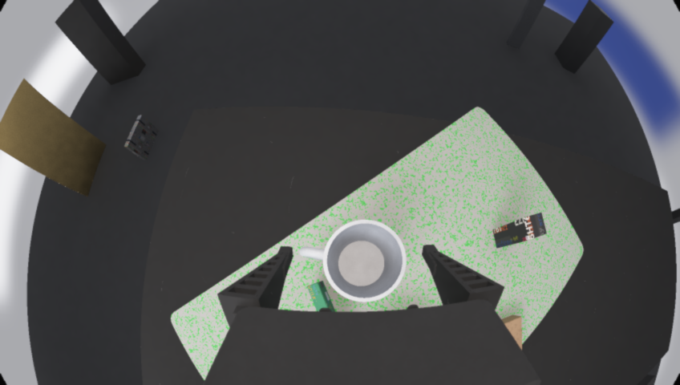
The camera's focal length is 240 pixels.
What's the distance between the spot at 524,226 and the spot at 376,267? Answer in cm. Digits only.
19

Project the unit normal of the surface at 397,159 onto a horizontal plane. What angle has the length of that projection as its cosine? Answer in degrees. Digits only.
85

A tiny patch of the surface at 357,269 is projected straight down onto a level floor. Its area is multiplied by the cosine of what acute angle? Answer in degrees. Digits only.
0

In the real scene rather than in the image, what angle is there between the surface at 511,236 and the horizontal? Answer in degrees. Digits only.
90

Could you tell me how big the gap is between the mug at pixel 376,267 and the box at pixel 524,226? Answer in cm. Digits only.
15

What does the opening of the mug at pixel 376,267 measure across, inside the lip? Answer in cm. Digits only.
7

